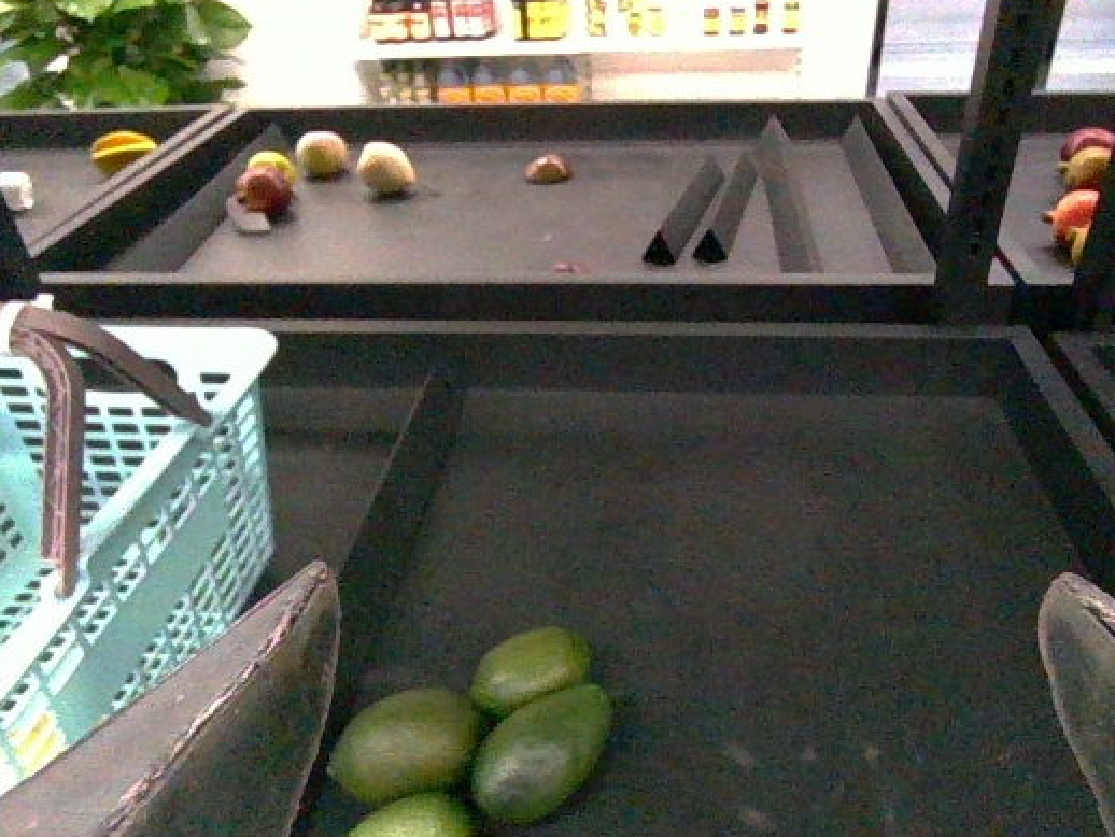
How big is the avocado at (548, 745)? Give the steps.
Physical size ≈ 10.2 cm
Endpoints: (484, 811), (604, 690)
Apparent size = √((604 - 484)² + (811 - 690)²) = 170 px
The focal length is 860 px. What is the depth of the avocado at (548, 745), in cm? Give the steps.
Depth = focal length × physical size / apparent size = 860 × 10.2 / 170 = 51.6 cm
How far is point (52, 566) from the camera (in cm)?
37.9
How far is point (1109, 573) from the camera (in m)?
0.63
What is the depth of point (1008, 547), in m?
0.69
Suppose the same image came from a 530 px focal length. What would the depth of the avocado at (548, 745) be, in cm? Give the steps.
Depth = focal length × physical size / apparent size = 530 × 10.2 / 170 = 31.8 cm
